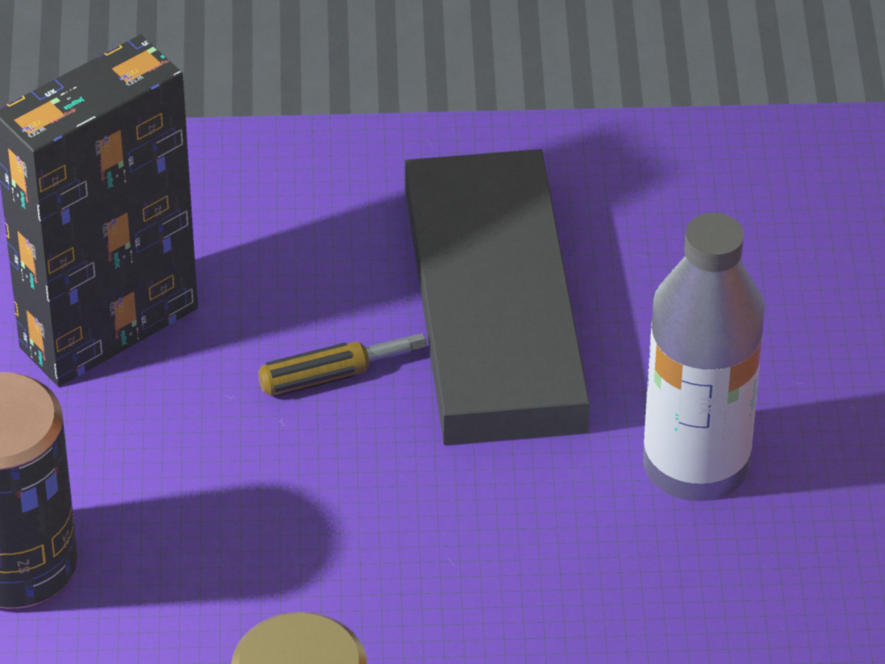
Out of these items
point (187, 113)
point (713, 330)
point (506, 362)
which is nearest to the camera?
point (713, 330)

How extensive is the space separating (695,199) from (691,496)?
0.230 meters

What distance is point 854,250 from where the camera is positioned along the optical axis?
86.84 inches

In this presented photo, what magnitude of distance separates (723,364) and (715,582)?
0.407 ft

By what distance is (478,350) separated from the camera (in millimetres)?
2117

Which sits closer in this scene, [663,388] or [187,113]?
[663,388]

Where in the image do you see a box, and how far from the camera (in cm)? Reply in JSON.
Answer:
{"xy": [98, 209], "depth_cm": 205.9}

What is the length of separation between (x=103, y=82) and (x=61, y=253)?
0.099 meters

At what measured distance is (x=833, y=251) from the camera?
7.235 ft

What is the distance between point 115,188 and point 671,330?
0.313 meters

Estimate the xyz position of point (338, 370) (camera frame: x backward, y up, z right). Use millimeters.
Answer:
(-2124, -22, -58)

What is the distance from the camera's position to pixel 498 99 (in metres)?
3.565

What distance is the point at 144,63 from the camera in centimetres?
204.0

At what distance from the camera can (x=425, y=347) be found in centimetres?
214.4

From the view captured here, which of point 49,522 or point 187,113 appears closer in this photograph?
point 49,522

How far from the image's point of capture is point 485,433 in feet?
6.890

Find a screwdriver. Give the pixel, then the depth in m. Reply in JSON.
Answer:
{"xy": [330, 364], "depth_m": 2.123}

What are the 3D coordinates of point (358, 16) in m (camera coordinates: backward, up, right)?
(-3.642, 0.301, -0.081)

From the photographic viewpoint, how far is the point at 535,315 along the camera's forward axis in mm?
2135
